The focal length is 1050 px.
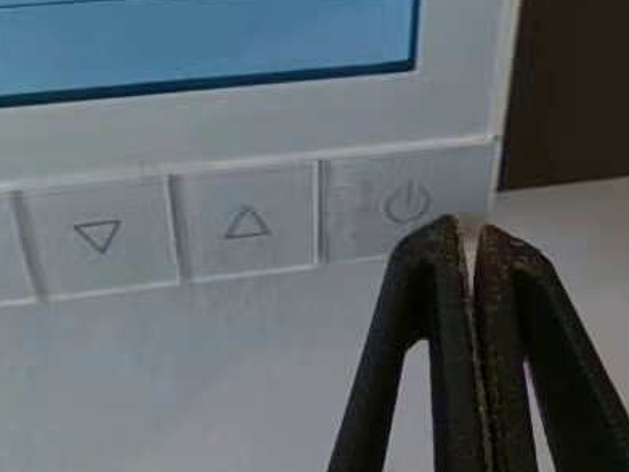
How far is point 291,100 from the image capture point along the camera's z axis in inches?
4.50

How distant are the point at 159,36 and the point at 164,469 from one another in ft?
0.277

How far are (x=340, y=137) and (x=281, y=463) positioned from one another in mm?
73

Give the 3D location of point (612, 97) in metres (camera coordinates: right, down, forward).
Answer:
(0.037, -0.017, 0.130)

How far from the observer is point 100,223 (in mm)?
118

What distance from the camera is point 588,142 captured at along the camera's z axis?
0.133m

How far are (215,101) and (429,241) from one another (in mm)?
29

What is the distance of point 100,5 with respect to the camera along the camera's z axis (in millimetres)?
103

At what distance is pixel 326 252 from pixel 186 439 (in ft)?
0.179

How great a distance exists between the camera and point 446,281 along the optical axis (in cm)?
11.2

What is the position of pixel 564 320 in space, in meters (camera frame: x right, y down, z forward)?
(0.026, 0.009, 0.106)

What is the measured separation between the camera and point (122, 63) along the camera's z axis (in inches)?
4.25

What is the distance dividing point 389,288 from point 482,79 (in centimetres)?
2.6

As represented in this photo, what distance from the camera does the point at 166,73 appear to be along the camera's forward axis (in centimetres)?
11.0

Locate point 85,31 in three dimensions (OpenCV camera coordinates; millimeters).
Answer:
(-22, -20, 105)

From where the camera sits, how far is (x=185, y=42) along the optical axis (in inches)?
4.25

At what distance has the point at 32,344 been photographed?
14.9 cm
